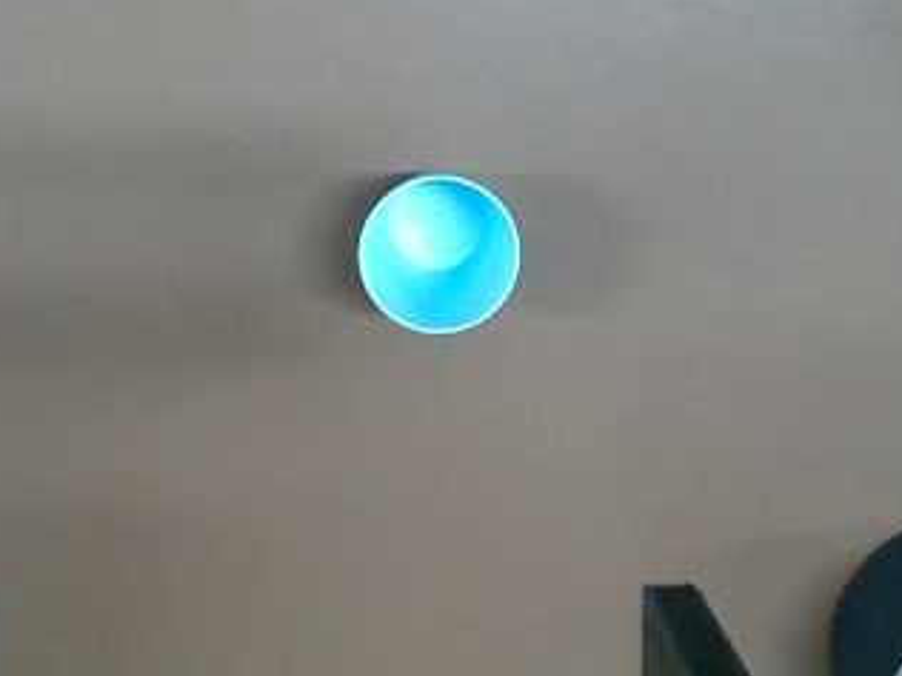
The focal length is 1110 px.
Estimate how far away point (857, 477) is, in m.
0.627
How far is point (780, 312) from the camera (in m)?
0.610
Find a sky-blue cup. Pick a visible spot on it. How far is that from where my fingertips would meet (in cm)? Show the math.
Where the fingertips would meet: pixel (322, 603), depth ≈ 16.4 cm
Sky-blue cup: pixel (438, 249), depth ≈ 59.8 cm
Ahead = object depth - fingertip depth = 59.8 - 16.4 = 43.4 cm
Right of the fingertips ≈ 3.4 cm
Down from the fingertips ≈ -3.4 cm
Straight-line distance = √(ahead² + right² + down²) = √(43.4² + 3.4² + (-3.4)²) = 43.7 cm
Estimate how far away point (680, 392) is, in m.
0.620
